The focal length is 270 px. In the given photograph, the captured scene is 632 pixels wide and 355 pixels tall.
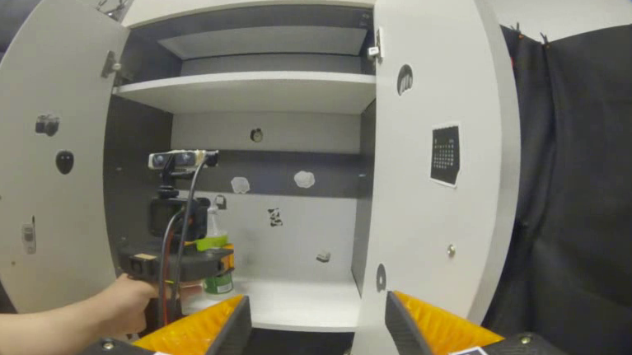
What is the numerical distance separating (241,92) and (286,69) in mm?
223

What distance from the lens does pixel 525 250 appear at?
2.481 ft

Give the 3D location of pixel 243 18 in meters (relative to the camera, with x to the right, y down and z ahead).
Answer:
(-0.136, -0.346, 0.406)

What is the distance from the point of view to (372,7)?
35.4 centimetres

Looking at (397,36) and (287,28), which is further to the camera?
(287,28)

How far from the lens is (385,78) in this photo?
0.309m

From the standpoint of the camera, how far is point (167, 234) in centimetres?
25.8

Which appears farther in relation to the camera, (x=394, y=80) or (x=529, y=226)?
(x=529, y=226)

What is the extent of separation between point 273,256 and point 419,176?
0.542 meters

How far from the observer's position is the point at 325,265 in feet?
2.152

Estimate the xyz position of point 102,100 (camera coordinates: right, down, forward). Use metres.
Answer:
(-0.382, -0.164, 0.341)

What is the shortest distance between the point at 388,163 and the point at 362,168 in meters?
0.263

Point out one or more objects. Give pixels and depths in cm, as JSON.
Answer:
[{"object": "cabinet", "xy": [255, 91], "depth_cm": 45.4}]

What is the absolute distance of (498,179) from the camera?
4.26 inches

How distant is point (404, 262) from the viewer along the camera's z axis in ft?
0.718

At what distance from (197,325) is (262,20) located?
53.5 cm

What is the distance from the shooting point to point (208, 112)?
0.620 meters

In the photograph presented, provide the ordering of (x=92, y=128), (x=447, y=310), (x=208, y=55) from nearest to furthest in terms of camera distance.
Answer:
(x=447, y=310)
(x=92, y=128)
(x=208, y=55)
